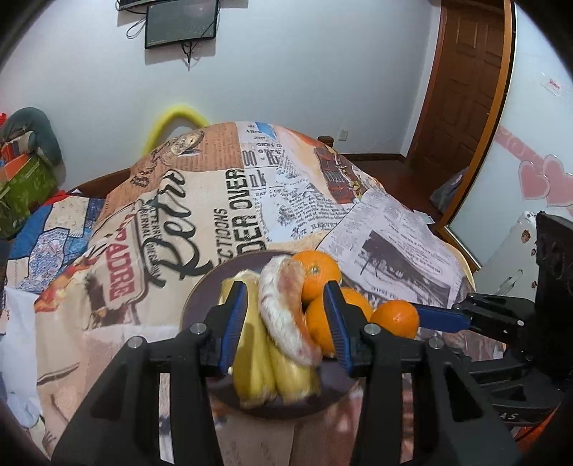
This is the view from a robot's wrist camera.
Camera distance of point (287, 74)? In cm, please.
Looking through the camera, point (287, 74) is about 116.3cm away.

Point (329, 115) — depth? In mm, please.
Point (329, 115) sits 1503mm from the camera.

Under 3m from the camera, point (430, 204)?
yes

